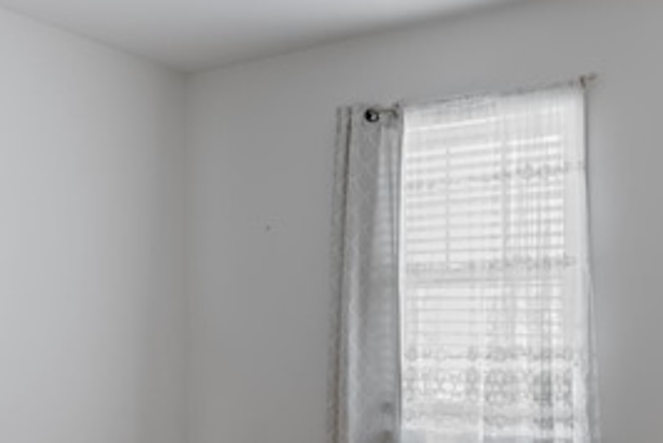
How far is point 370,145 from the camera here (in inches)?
120

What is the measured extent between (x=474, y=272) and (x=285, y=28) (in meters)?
1.28

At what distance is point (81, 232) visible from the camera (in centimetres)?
311

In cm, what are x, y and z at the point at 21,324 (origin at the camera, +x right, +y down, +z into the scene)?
(-120, 41, 282)

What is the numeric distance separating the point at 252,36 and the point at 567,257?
1.60 meters

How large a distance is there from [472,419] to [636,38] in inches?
56.6

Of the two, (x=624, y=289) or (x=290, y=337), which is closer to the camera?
(x=624, y=289)

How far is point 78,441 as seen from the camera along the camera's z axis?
298 centimetres

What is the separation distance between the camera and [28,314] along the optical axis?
112 inches

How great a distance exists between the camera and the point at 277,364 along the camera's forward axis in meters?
3.30

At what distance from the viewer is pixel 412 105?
3011mm

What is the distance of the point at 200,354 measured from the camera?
3.54 metres

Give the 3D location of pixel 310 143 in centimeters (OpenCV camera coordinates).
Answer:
(-9, -33, 334)

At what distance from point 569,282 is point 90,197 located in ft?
6.45

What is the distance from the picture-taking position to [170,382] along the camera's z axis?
3463 mm

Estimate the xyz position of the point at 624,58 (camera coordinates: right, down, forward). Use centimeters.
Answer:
(100, -54, 264)

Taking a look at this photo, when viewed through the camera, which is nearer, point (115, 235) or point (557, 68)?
point (557, 68)

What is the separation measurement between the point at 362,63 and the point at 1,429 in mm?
2050

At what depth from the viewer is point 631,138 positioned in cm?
259

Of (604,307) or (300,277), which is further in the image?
(300,277)

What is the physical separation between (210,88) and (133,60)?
0.38m
